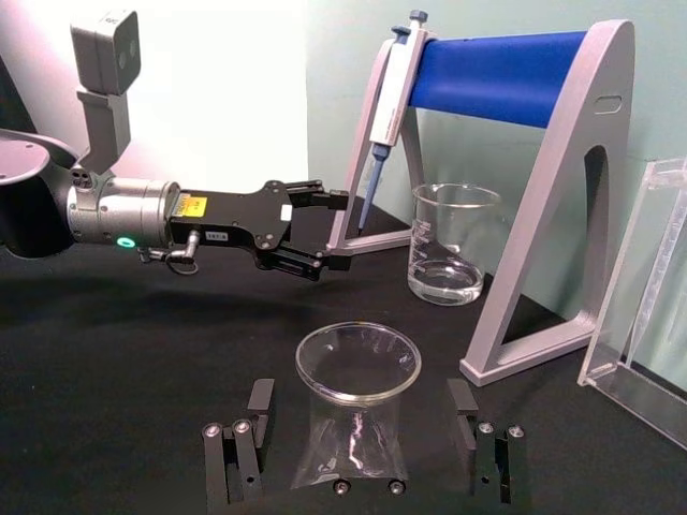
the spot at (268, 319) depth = 17.3 inches.
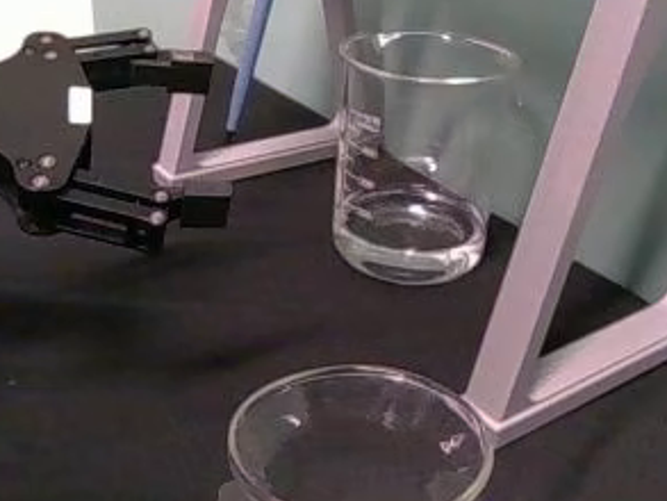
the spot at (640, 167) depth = 18.9 inches.
